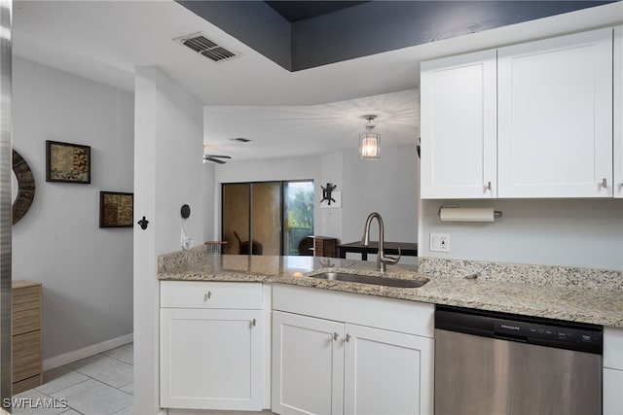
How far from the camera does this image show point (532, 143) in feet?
5.51

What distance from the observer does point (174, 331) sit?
206cm

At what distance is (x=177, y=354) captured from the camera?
2064mm

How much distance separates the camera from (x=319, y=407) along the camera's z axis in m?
1.84

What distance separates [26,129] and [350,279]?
2.68m

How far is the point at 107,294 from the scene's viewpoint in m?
3.19

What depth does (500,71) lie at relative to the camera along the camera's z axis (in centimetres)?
175

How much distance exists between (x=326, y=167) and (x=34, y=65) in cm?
427

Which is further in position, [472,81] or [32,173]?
[32,173]

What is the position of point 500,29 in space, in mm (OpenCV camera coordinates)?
(884, -832, 1611)

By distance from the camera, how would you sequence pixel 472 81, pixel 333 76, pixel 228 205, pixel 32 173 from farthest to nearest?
pixel 228 205, pixel 32 173, pixel 333 76, pixel 472 81

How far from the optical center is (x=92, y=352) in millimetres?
3061

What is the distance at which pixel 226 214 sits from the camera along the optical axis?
24.6 feet

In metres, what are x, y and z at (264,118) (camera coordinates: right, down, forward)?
(-0.54, -1.02, 3.91)

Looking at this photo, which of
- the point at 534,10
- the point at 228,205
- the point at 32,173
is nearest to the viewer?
the point at 534,10

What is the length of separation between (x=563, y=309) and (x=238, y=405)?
1.72m

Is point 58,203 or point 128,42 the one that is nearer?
point 128,42

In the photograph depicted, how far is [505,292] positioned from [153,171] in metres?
2.00

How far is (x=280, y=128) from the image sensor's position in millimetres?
4441

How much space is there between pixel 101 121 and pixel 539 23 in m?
3.35

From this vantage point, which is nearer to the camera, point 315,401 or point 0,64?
point 0,64

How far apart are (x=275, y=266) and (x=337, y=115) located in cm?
212

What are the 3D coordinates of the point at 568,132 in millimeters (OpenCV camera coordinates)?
(1204, -350, 1613)
